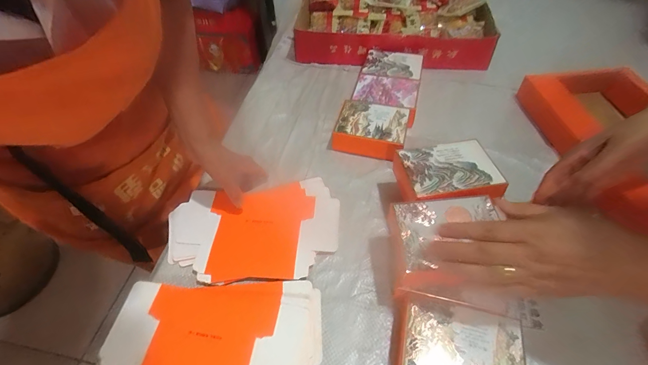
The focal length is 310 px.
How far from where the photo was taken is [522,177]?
0.59m

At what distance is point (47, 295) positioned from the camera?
1.12 m

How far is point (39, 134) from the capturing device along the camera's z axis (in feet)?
0.81

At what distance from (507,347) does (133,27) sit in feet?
1.54

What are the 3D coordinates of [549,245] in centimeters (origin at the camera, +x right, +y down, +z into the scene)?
(21.1, 5.9, 29.2)

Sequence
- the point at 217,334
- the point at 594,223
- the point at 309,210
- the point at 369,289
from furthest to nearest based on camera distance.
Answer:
the point at 309,210
the point at 369,289
the point at 217,334
the point at 594,223

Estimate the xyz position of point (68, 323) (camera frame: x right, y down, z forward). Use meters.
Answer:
(-0.874, 0.484, 1.067)

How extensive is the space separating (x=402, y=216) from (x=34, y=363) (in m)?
1.31

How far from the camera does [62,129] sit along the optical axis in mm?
263

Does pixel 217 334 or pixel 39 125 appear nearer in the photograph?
pixel 39 125

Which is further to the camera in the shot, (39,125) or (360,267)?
(360,267)

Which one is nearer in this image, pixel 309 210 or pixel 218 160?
pixel 218 160

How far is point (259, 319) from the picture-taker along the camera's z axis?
15.81 inches

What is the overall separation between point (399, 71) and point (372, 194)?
1.045 feet

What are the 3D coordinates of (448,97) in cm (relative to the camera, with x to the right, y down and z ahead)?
(29.2, -20.1, 73.2)

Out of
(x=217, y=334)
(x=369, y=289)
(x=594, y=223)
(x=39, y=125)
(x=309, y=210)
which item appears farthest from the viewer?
(x=309, y=210)

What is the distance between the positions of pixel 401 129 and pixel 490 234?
0.983ft

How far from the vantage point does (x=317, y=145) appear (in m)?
0.62

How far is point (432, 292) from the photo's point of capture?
38.0 centimetres

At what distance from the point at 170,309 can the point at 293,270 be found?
0.552 ft

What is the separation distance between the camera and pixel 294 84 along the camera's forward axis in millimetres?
734

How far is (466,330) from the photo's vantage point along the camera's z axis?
1.175ft

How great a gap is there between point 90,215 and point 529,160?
2.340 feet
